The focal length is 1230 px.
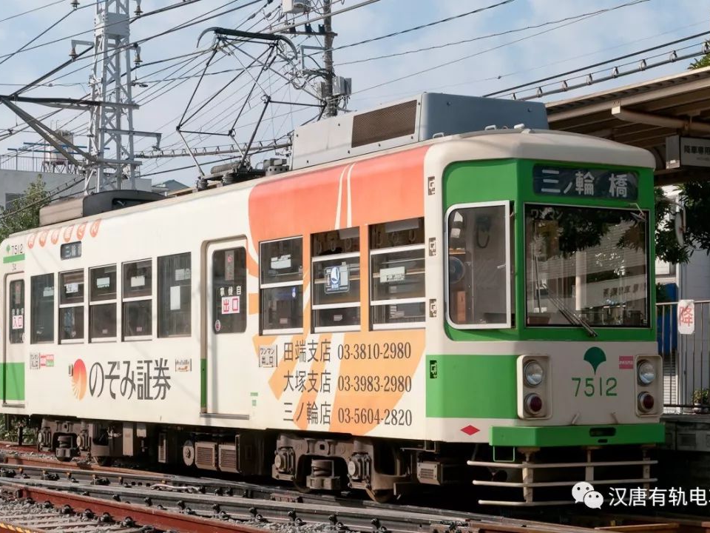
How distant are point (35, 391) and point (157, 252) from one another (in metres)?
3.88

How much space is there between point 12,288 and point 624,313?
9.96 meters

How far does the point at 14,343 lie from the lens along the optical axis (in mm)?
17281

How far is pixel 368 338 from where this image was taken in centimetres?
1066

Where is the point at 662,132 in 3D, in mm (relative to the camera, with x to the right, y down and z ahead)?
(3553, -1544, 14195)

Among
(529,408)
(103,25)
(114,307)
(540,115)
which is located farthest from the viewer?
(103,25)

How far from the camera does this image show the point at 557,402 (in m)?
9.91

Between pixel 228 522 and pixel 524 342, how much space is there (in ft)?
9.03

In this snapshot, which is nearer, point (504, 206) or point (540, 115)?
point (504, 206)

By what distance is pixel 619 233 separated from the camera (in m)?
10.5

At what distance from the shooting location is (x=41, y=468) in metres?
14.5

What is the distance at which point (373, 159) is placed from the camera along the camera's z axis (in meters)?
10.9

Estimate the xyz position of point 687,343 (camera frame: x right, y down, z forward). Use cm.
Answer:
(376, 87, 1389)

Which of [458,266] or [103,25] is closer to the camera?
[458,266]

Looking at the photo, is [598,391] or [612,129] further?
[612,129]

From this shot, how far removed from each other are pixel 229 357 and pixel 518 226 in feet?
12.7

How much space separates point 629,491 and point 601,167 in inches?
109

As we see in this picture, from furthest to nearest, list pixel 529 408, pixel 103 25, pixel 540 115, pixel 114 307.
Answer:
1. pixel 103 25
2. pixel 114 307
3. pixel 540 115
4. pixel 529 408

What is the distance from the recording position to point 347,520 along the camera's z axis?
1002 cm

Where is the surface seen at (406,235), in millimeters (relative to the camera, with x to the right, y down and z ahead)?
(436, -267, 10422)

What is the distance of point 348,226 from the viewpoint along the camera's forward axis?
11.0 meters

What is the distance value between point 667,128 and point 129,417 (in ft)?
23.0

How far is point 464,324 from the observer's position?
994 centimetres
